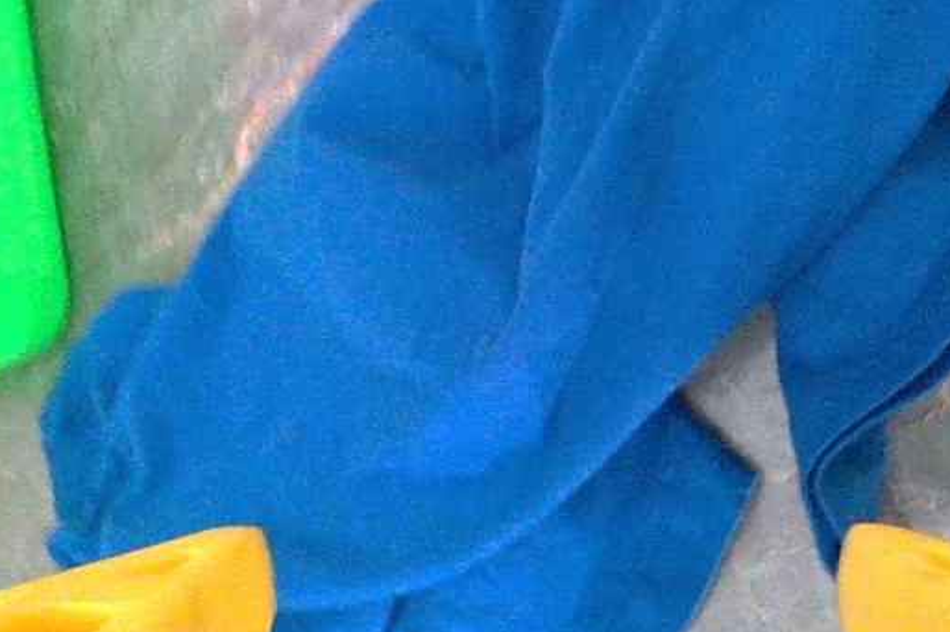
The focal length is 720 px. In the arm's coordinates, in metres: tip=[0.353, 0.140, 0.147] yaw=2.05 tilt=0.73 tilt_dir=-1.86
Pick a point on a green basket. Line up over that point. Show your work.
Green basket: pixel (8, 239)
Going straight down, the gripper lands at: (782, 435)
Gap right in the picture: about -0.401 m
Gap up in the picture: about 0.068 m
Picture right, in the arm's axes = (cos(yaw), sin(yaw)) = (cos(2.05), sin(2.05)) = (-0.461, 0.887)
Picture up, in the arm's axes = (-sin(yaw), cos(yaw)) = (-0.887, -0.461)
Move = gap right * picture right + gap up * picture up = -0.401 * (-0.461, 0.887) + 0.068 * (-0.887, -0.461) = (0.125, -0.387) m
Target = tip + move = (0.353, 0.140) + (0.125, -0.387) = (0.478, -0.247) m
Distance to move = sqrt(0.125^2 + (-0.387)^2) = 0.407 m
Lined up before the move (within 0.02 m)? 0.407 >= 0.02, so no
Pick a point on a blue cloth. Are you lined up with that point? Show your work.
Blue cloth: pixel (705, 85)
Going straight down, the gripper lands at: (782, 435)
Gap right in the picture: about -0.013 m
Gap up in the picture: about 0.088 m
Picture right, in the arm's axes = (cos(yaw), sin(yaw)) = (cos(2.05), sin(2.05)) = (-0.461, 0.887)
Picture up, in the arm's axes = (-sin(yaw), cos(yaw)) = (-0.887, -0.461)
Move = gap right * picture right + gap up * picture up = -0.013 * (-0.461, 0.887) + 0.088 * (-0.887, -0.461) = (-0.072, -0.052) m
Target = tip + move = (0.353, 0.140) + (-0.072, -0.052) = (0.281, 0.088) m
Distance to move = sqrt((-0.072)^2 + (-0.052)^2) = 0.089 m
Lined up (within 0.02 m)? 0.089 >= 0.02, so no
